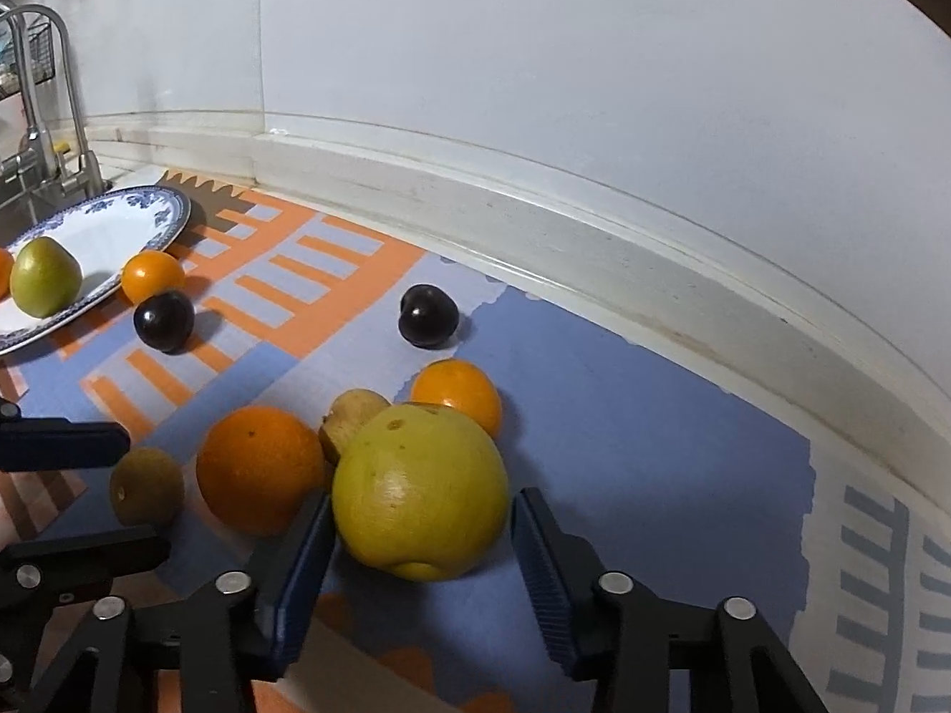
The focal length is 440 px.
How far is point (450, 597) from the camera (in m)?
0.12
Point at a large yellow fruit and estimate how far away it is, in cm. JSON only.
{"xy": [418, 482], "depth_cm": 10.1}
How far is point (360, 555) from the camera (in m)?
0.11
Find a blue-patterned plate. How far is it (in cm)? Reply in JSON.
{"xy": [112, 228], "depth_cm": 26.9}
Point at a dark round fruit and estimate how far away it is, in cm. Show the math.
Pixel: (430, 315)
Endpoints: (425, 347), (433, 286)
Size in the image = sqrt((433 - 425)**2 + (347 - 286)**2) = 62 px
Real size ~ 2.7 cm
Distance = focal length * real size / size in the image = 440 * 2.7 / 62 = 19.2 cm
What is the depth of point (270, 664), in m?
0.06
